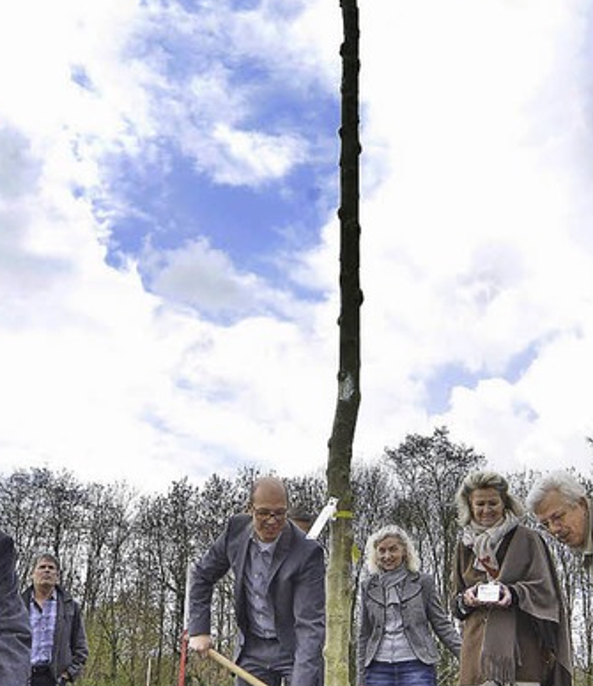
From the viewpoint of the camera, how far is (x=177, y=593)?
79.3 feet

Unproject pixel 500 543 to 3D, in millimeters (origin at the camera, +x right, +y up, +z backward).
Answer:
(1075, -1064, -5129)

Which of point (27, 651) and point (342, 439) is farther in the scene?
point (27, 651)

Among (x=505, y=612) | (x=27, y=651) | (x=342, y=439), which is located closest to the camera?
(x=342, y=439)

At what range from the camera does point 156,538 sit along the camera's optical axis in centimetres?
2598

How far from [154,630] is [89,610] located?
112 inches

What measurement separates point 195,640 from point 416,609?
1631 mm

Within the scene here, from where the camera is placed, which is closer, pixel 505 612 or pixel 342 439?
pixel 342 439

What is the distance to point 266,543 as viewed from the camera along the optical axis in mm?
5300

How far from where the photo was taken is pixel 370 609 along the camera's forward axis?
6.38m

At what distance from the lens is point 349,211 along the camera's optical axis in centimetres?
313

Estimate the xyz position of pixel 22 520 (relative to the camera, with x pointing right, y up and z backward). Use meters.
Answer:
(-7.48, -4.88, -26.80)

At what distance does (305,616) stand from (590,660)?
68.5 ft

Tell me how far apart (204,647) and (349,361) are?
2.79m

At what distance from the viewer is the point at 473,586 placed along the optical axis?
5.21 metres

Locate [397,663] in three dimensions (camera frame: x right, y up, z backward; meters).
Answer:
(0.65, -2.07, -6.25)

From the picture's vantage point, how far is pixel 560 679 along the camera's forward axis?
196 inches

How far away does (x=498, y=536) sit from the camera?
16.9 feet

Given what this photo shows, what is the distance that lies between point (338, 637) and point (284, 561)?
7.69ft

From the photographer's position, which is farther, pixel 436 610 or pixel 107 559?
pixel 107 559

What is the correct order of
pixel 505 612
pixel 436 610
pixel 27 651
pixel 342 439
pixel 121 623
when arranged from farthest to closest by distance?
pixel 121 623
pixel 436 610
pixel 505 612
pixel 27 651
pixel 342 439

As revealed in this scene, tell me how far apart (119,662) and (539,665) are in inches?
828

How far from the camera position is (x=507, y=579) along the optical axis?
499 centimetres
